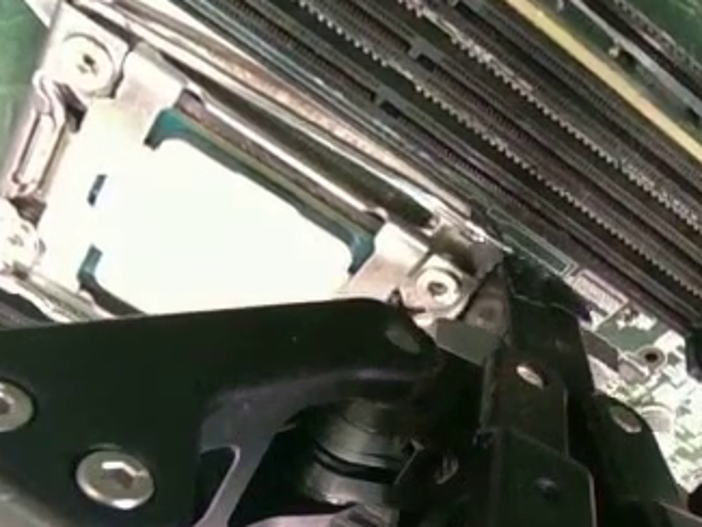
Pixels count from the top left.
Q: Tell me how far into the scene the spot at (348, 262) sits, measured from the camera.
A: About 6.3 in from the camera.
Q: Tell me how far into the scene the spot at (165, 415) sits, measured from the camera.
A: About 3.2 in from the camera.
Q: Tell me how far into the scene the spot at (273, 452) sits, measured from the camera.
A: About 4.3 in from the camera.
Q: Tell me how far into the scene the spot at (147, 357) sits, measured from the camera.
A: About 3.5 in from the camera.
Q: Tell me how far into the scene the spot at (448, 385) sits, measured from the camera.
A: About 4.6 in from the camera.
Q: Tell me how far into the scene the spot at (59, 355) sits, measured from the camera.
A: About 3.3 in from the camera.
